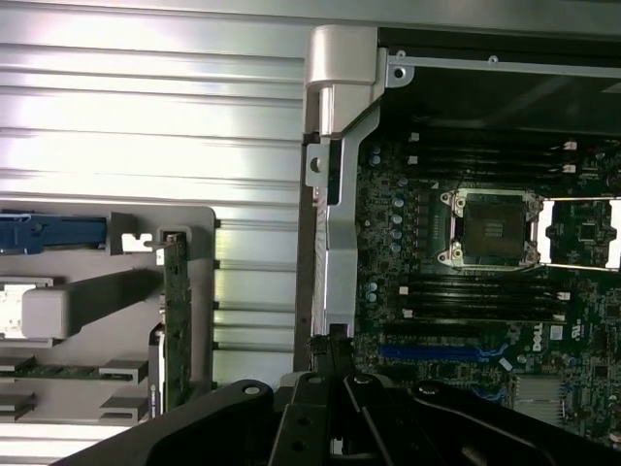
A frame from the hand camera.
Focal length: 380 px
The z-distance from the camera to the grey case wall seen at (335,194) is 8.6 inches.
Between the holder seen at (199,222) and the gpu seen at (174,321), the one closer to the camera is the gpu.
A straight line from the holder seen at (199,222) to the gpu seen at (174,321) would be 4.0 inches long.
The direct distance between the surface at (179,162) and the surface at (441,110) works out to 9.5 inches.
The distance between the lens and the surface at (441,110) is 11.8 inches.
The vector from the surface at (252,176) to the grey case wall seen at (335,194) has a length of 6.6 inches.
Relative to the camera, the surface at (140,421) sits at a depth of 13.8 inches.
